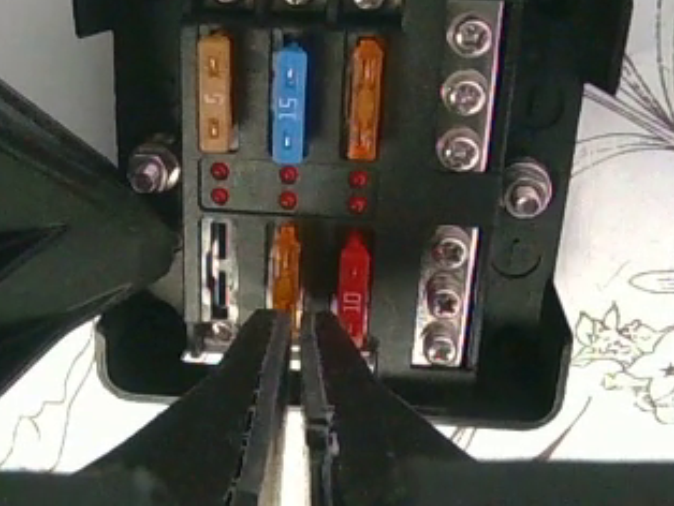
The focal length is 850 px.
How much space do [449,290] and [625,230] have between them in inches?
1.93

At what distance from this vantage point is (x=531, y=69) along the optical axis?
5.81 inches

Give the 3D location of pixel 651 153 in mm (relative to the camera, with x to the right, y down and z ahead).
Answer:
(64, -20, 173)

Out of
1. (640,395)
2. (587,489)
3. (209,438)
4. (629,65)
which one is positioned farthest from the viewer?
(640,395)

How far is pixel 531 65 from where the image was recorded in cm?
14.7

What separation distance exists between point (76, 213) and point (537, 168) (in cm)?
8.1

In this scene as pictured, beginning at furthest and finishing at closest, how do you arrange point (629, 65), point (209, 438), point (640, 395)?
point (640, 395) > point (629, 65) > point (209, 438)

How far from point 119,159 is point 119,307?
2.9 cm

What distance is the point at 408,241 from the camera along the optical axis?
0.15 m

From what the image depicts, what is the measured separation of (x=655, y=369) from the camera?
0.19m

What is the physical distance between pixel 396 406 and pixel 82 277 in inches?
2.78

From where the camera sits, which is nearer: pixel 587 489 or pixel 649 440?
pixel 587 489

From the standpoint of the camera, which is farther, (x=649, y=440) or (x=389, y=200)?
(x=649, y=440)

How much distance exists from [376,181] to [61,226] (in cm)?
5.4

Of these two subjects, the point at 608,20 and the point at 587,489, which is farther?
the point at 608,20

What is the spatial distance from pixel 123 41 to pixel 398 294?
68 mm

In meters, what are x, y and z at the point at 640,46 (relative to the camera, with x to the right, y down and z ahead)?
(0.059, -0.040, 0.165)

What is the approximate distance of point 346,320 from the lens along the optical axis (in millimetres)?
154

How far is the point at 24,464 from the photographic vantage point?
212 millimetres

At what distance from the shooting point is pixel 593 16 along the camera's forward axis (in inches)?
5.49

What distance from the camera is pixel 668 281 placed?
0.605 ft

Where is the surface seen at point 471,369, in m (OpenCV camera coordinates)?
(0.025, 0.022, 0.162)

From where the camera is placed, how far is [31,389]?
7.98 inches
